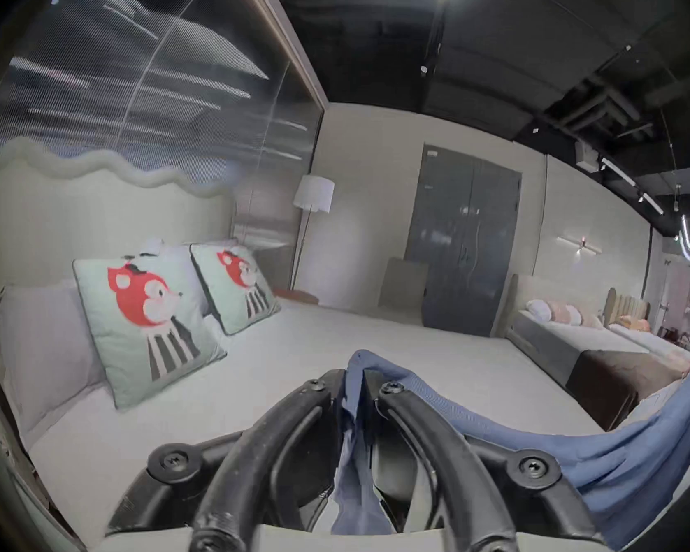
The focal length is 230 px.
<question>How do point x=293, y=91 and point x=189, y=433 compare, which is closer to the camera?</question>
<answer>Pretty sure it's point x=189, y=433.</answer>
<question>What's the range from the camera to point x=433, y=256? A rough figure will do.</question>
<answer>Estimated at 2.8 m.</answer>
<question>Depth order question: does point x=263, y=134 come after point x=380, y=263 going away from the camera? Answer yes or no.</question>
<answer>No.</answer>
